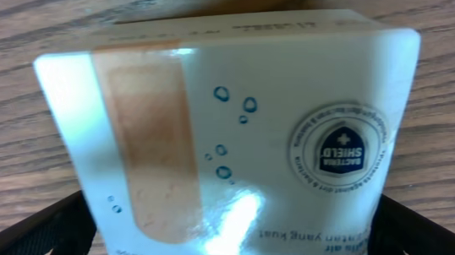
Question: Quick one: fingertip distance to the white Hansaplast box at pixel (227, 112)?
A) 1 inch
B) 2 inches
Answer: B) 2 inches

